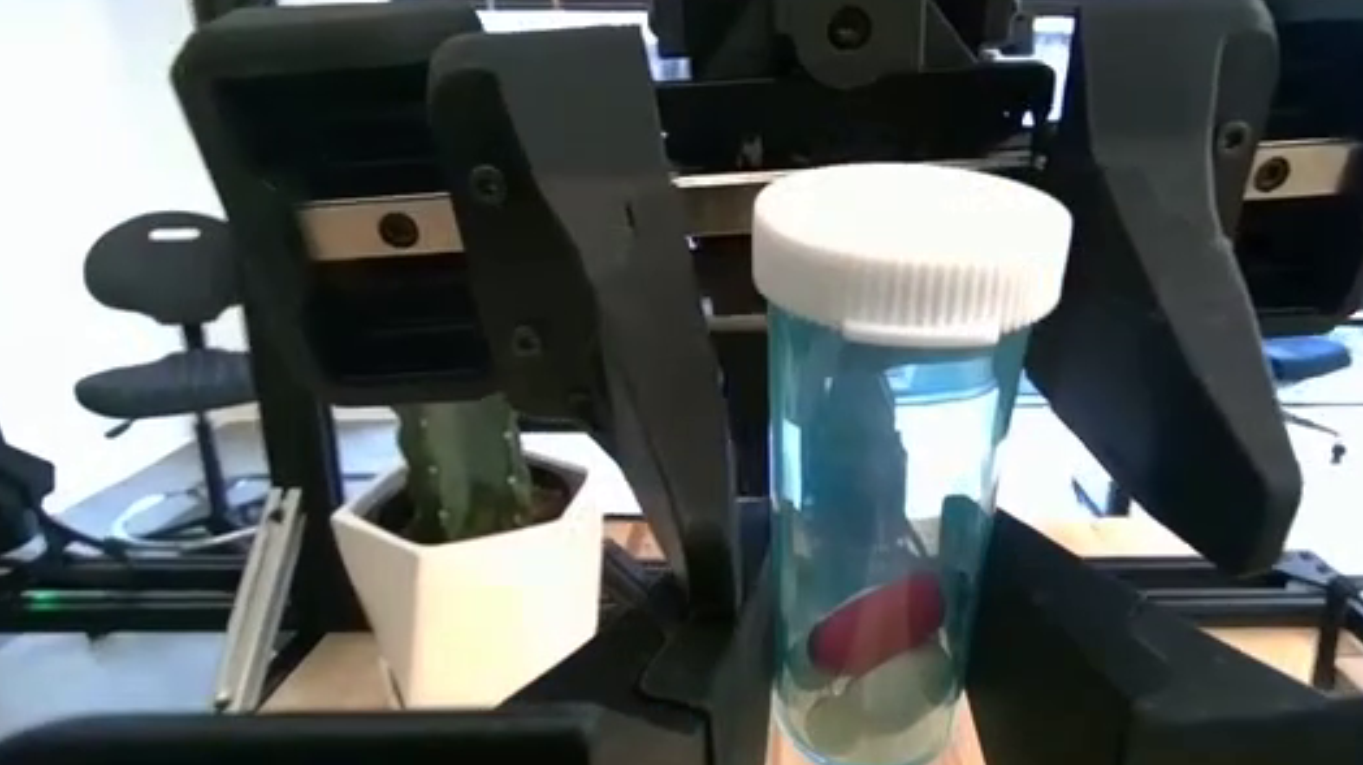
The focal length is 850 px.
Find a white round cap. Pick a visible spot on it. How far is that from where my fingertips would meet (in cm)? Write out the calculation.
Where the fingertips would meet: pixel (872, 531), depth ≈ 10.9 cm
White round cap: pixel (909, 248), depth ≈ 6.9 cm
Ahead = object depth - fingertip depth = 6.9 - 10.9 = -4.0 cm
Right of the fingertips ≈ -0.1 cm
Down from the fingertips ≈ -3.0 cm
Total distance = √(ahead² + right² + down²) = √((-4.0)² + (-0.1)² + (-3.0)²) = 5.0 cm
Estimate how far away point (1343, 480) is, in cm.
300.5
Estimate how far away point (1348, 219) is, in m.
0.138
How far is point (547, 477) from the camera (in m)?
0.521
